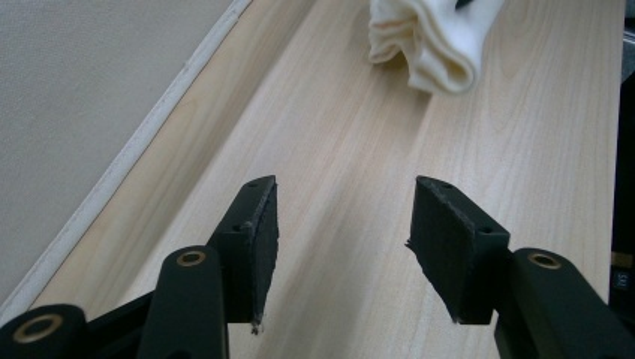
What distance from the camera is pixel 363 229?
0.164m

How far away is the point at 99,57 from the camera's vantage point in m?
0.131

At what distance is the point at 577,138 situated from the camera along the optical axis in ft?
0.622

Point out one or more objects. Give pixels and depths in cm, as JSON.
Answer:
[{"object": "cloth", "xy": [430, 41], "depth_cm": 15.3}]

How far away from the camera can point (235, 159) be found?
0.575 ft

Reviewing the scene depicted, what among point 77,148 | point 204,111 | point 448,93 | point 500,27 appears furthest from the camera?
point 500,27

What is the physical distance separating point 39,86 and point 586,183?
25.8cm

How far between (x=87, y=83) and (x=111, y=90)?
0.013 metres

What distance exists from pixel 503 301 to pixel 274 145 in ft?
0.441

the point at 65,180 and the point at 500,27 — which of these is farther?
the point at 500,27

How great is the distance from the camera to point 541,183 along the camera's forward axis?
6.99 inches

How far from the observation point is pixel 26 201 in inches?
4.98

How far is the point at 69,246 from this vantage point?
0.152 meters

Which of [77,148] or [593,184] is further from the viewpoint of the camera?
[593,184]

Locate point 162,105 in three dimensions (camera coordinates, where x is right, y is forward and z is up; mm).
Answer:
(-85, 178, 41)

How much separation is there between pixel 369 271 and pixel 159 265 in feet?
0.328

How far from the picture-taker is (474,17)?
154mm

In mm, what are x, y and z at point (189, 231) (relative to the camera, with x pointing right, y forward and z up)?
(-63, 160, -25)
